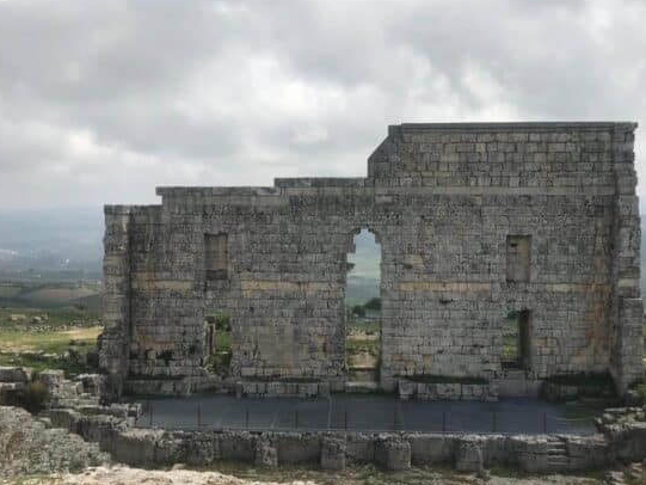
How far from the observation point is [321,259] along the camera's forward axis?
22466 mm

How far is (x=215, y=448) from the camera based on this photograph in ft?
57.6

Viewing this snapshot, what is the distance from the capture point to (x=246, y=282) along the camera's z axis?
74.1ft

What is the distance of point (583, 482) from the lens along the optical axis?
1662 centimetres

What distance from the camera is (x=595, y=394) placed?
2183 cm

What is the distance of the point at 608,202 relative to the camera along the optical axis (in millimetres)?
22227

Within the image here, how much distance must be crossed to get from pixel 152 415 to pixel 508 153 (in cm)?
1361

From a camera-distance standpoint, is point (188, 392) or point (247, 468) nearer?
point (247, 468)

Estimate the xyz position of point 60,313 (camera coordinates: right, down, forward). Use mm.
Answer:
(-17177, 4646, 44494)

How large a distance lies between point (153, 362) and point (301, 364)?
16.4 ft

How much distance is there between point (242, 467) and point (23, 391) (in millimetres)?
7211

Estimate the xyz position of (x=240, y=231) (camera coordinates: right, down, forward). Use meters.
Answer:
(-2.73, -0.38, 22.64)

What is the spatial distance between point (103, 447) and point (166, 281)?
6522 mm

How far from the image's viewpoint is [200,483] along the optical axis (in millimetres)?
14177

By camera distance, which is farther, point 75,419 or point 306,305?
point 306,305

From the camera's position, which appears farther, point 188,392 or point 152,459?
point 188,392

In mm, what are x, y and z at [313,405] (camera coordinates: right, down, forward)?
(-295, 5000, 21054)

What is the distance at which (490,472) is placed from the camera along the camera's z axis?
55.8 feet

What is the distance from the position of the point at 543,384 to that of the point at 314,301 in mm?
7864

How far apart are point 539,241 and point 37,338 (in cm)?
2088

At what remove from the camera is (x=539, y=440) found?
17.5 m
